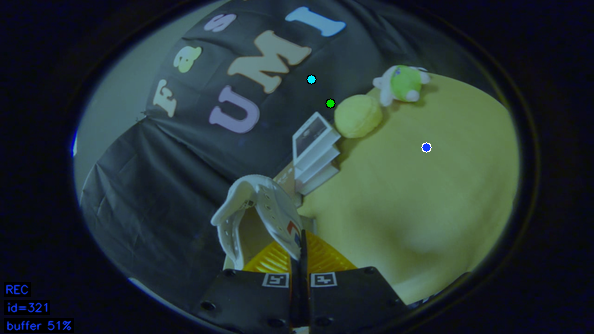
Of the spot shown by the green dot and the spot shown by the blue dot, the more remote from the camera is the spot shown by the green dot.
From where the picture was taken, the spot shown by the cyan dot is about 24.7 inches away.
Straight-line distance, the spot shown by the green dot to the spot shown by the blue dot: 24.0 inches.
